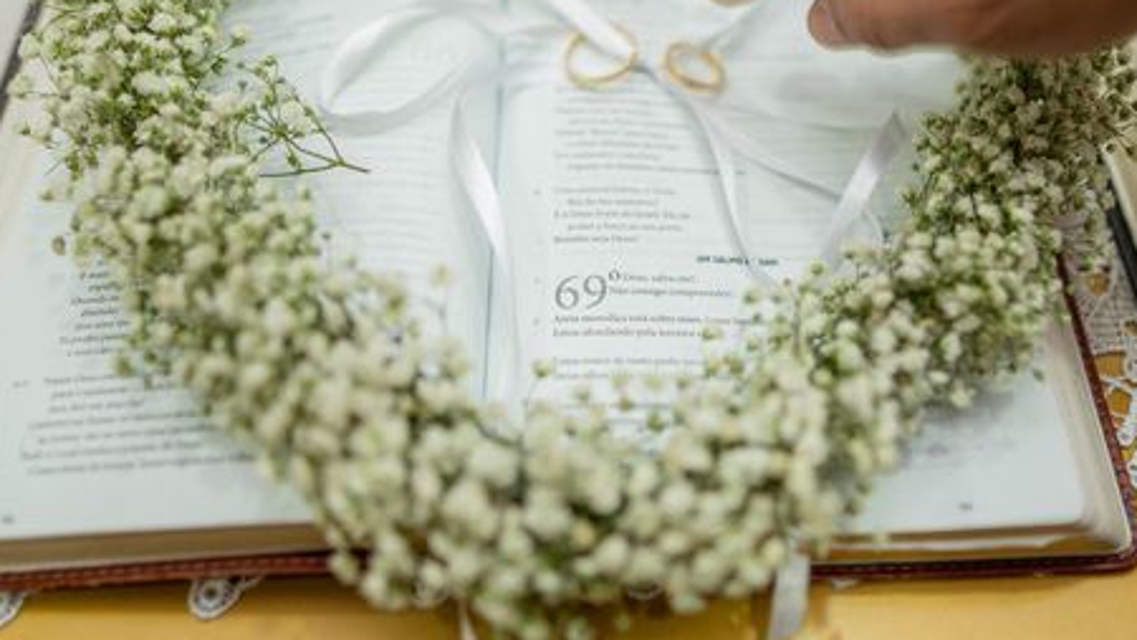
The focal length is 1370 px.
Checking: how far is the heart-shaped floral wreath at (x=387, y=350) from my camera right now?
About 32.6 cm.
